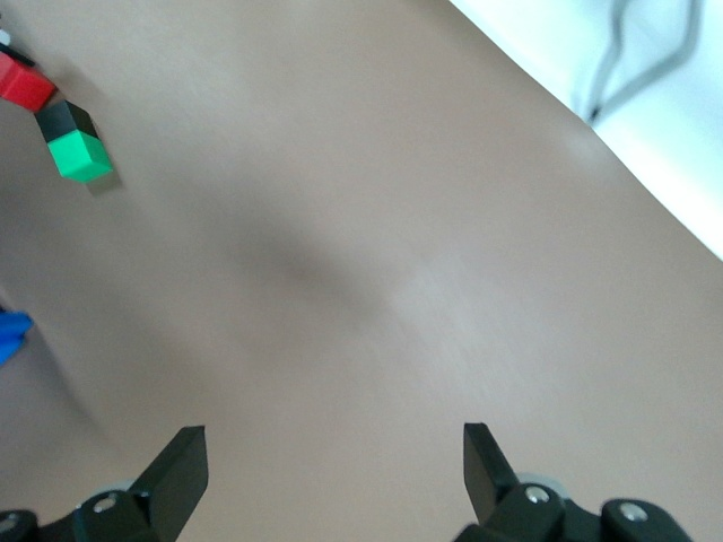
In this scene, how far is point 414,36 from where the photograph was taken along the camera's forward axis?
454 mm

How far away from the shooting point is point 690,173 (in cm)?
43.9

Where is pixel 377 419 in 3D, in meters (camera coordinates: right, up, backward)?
(0.014, -0.151, -0.448)

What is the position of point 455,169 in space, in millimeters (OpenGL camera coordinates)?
(94, 106, -451)

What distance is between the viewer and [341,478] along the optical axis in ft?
1.47

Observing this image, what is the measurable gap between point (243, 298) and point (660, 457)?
17.88 inches

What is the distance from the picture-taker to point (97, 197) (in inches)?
18.23

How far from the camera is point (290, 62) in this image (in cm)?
46.0

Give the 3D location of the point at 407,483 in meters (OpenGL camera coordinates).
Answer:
(0.044, -0.216, -0.445)

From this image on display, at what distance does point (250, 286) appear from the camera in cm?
45.5

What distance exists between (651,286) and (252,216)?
0.42 metres

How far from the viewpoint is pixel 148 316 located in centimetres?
45.8

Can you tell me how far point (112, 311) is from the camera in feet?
1.51

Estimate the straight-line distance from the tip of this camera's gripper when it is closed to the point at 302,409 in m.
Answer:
0.30

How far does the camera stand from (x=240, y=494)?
45.0 cm

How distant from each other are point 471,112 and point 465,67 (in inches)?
1.89

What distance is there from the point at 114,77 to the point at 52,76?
6.8 centimetres

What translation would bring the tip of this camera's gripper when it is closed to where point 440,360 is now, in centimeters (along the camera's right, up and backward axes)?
(8.8, -3.0, -28.3)

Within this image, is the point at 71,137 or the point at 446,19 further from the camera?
the point at 446,19

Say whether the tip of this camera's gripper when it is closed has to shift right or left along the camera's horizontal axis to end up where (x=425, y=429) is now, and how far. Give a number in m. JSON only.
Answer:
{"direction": "right", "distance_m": 0.073}

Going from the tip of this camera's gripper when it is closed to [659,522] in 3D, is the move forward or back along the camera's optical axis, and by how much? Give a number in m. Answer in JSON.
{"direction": "back", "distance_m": 0.072}

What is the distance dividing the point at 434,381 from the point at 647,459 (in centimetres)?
22.9

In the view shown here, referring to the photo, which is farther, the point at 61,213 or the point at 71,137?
the point at 61,213

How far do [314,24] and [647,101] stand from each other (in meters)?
0.35
